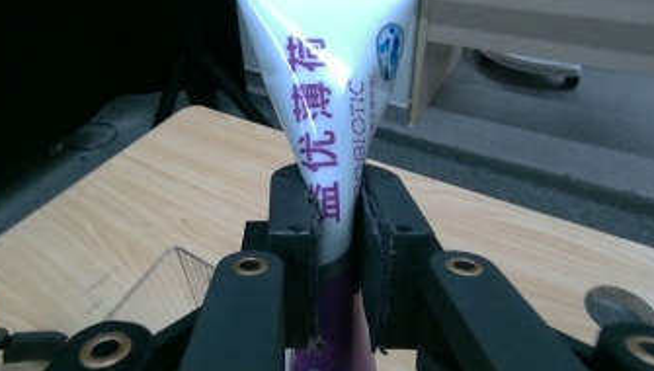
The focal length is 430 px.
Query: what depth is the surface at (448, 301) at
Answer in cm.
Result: Somewhere near 6.5 cm.
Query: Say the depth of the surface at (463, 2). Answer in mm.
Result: 1237 mm or so.
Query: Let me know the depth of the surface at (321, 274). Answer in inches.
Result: Around 3.7 in.
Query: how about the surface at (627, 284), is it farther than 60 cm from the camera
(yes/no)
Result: no
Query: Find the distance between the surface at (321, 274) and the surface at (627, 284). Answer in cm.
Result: I'd say 38.0 cm.
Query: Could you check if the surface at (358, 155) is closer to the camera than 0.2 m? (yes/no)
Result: yes
